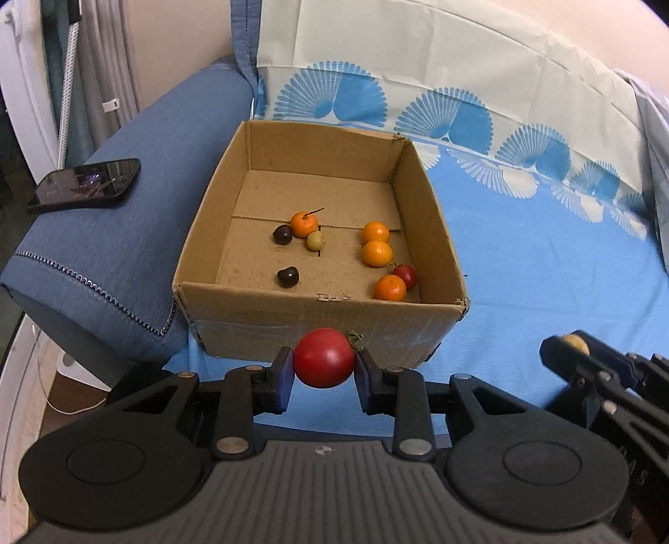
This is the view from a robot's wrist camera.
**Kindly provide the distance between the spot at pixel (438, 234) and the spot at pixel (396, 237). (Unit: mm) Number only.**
117

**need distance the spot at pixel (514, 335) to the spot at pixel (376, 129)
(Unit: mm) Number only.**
564

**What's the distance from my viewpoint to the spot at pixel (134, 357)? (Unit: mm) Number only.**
280

